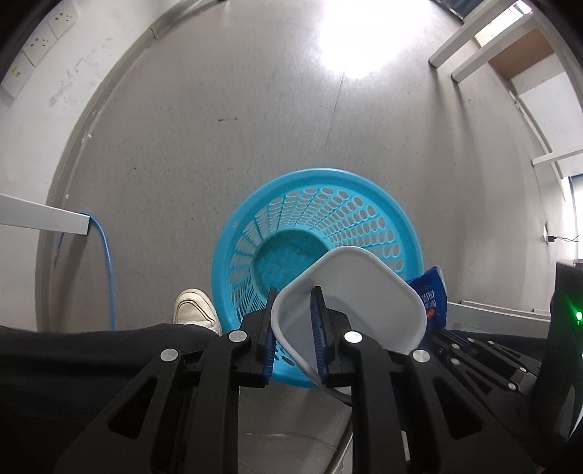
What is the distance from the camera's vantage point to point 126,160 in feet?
1.35

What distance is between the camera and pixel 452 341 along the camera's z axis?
129 mm

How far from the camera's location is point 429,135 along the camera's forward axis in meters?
0.58

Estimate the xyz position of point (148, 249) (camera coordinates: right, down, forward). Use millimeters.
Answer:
(-320, 16, 417)

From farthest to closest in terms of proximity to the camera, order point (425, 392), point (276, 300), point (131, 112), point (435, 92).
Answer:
point (435, 92)
point (131, 112)
point (276, 300)
point (425, 392)

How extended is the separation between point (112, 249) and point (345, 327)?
0.54 meters

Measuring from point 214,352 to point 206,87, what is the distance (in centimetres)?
62.7

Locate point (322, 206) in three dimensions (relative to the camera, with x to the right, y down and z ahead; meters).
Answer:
(0.042, -0.055, 0.335)

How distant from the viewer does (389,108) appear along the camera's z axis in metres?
0.55

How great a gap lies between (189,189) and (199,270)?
0.18 meters

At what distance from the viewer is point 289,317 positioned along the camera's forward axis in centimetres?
11.0

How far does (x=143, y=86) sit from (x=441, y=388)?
790 millimetres

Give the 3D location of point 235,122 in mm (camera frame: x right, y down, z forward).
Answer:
(-139, -285, 468)

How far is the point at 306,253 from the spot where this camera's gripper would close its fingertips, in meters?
0.35

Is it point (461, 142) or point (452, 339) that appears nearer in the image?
point (452, 339)

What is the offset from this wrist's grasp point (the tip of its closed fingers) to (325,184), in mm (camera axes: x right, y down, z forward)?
(37, -103, 127)

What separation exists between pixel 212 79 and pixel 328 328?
0.65 metres

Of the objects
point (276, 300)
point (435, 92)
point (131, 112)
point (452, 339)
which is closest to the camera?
point (276, 300)

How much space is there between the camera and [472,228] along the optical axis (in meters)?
0.59

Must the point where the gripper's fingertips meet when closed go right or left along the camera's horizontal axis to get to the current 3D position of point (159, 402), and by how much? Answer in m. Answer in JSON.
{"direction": "left", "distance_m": 0.039}

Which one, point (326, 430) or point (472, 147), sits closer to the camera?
point (326, 430)

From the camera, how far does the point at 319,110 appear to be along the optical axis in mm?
508

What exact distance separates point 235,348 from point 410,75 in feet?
3.17

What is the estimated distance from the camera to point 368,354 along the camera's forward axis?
0.07m

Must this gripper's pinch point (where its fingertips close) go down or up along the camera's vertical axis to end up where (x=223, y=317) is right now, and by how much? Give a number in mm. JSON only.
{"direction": "down", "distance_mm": 43}

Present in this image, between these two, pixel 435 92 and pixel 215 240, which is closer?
pixel 215 240

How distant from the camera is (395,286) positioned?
13.1cm
